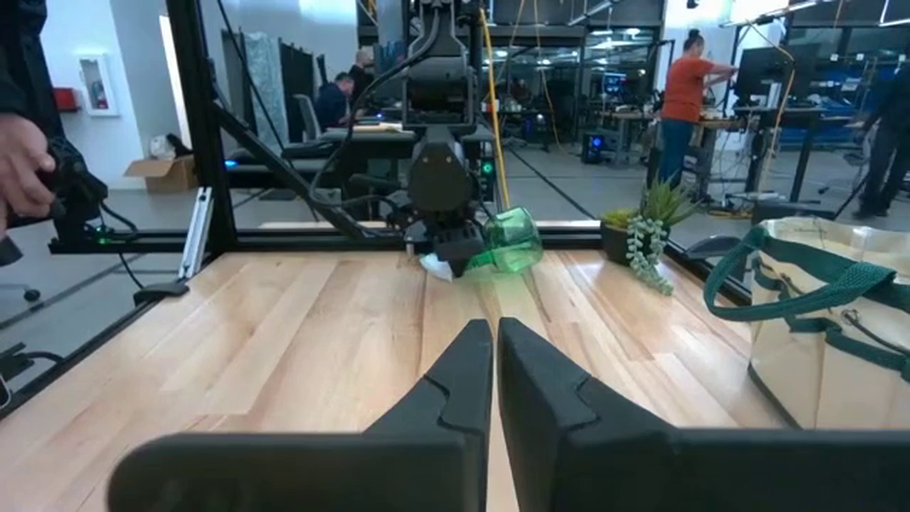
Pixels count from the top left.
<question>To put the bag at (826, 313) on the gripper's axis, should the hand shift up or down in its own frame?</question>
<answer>down</answer>
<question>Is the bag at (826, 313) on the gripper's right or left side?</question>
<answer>right</answer>
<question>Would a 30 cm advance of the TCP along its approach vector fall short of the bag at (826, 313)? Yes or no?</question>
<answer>no</answer>
